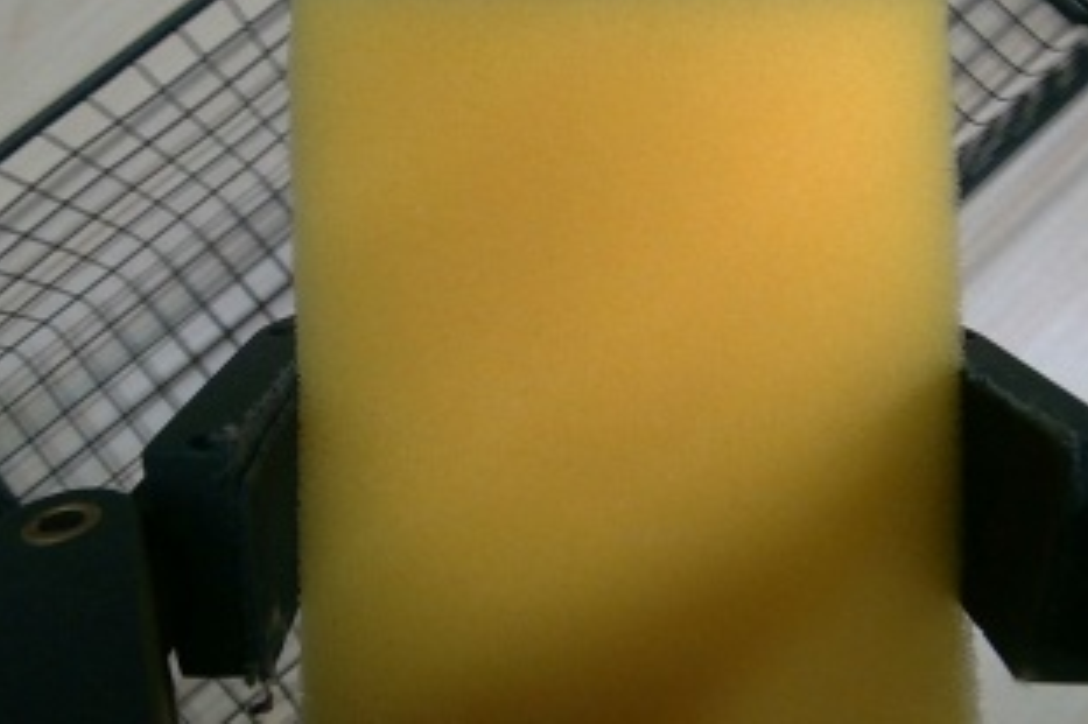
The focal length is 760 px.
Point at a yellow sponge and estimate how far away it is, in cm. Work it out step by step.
Location: (627, 187)
Edges: (297, 360), (955, 345)
Apparent size = sqrt((955 - 297)^2 + (360 - 345)^2) = 658 px
True size: about 6.6 cm
Depth = focal length * true size / apparent size = 760 * 6.6 / 658 = 7.6 cm
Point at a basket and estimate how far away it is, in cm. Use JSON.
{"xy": [33, 316], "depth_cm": 23.5}
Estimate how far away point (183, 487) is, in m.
0.07
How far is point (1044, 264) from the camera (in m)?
0.24
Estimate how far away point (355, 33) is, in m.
0.07
